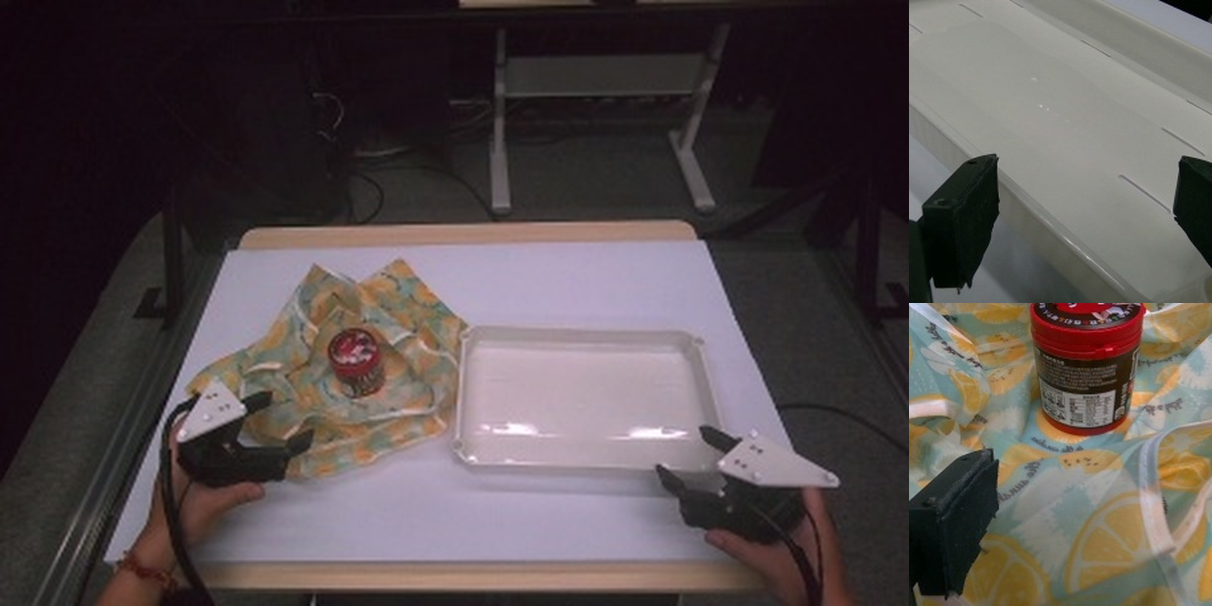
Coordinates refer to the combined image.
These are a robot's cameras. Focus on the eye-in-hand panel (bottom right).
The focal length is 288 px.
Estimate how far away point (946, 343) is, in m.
0.16
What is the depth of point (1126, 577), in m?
0.09
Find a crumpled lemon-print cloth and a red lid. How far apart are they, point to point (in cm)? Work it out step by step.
Crumpled lemon-print cloth: pixel (1092, 514), depth ≈ 10.0 cm
Red lid: pixel (1087, 351), depth ≈ 14.8 cm
Offset across the image ≈ 7.3 cm
Depth offset = 14.8 − 10.0 = 4.8 cm
Straight-line distance = √(offset across the image² + depth offset²) = √(7.3² + 4.8²) = 8.7 cm
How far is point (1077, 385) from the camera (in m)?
0.16
